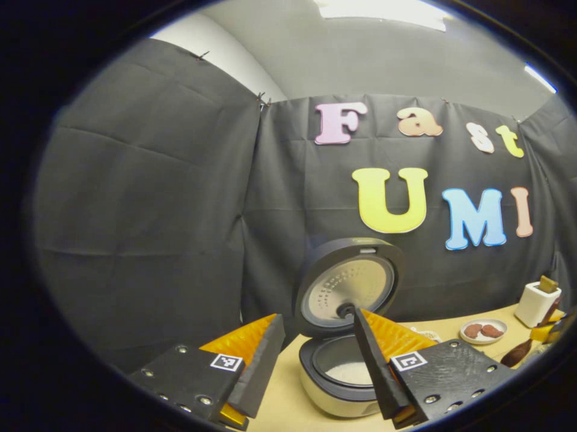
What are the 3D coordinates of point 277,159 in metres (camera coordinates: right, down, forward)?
(-0.061, -0.331, 0.952)

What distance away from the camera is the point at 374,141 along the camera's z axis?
0.810m

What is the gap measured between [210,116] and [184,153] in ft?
0.899

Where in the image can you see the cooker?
[336,372]

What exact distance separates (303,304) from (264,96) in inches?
56.17

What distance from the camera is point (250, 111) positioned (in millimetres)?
1012

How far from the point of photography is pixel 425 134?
0.713m

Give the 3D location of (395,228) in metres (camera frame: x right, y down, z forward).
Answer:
(0.435, 0.060, 0.692)

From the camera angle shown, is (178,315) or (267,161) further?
(267,161)

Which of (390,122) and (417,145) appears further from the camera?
(390,122)

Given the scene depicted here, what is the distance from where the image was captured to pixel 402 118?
77.4 cm

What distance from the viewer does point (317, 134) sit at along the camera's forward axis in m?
0.916

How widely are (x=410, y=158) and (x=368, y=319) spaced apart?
89.0 centimetres

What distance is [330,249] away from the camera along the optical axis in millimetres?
300

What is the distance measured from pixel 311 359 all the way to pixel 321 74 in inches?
110.03

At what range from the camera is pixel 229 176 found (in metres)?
0.882

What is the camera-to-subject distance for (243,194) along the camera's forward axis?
3.106 feet

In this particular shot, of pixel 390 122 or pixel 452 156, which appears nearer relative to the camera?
pixel 452 156
